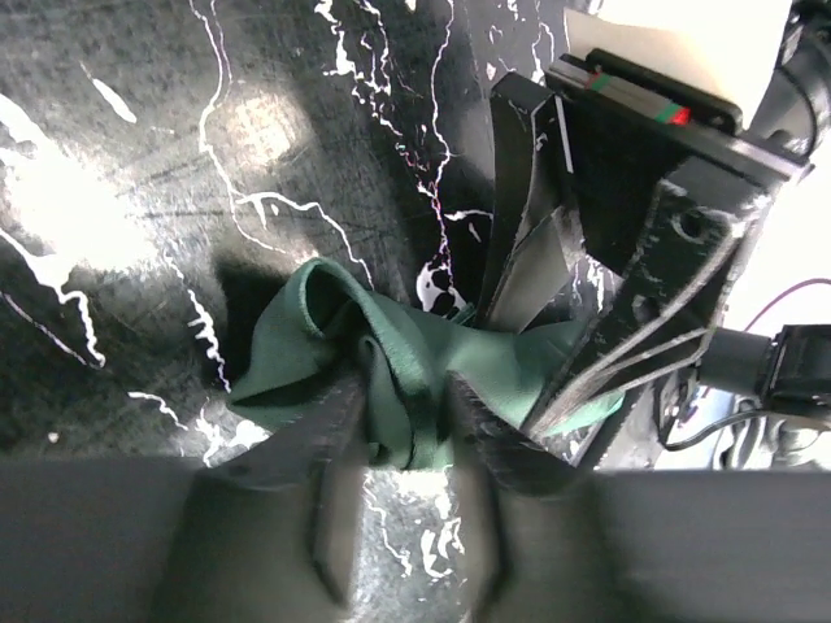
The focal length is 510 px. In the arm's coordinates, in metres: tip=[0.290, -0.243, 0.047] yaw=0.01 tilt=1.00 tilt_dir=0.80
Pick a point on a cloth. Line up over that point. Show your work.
Cloth: at (321, 321)
Going straight down, the gripper lands at: (334, 355)
Offset right in the image ≈ -0.022 m
Offset up in the image ≈ 0.019 m
Image right, in the arm's axes = (cos(yaw), sin(yaw)) = (cos(0.01), sin(0.01)) = (1.000, 0.010)
Image up, in the arm's axes = (-sin(yaw), cos(yaw)) = (-0.010, 1.000)
Move = offset right · image right + offset up · image up = -0.022 · (1.000, 0.010) + 0.019 · (-0.010, 1.000) = (-0.022, 0.019) m
Goal = tip + move = (0.290, -0.243) + (-0.022, 0.019) = (0.268, -0.224) m
Distance to move = √((-0.022)² + 0.019²) = 0.029 m
Lined up before moving (within 0.02 m)? 0.029 ≥ 0.02, so no
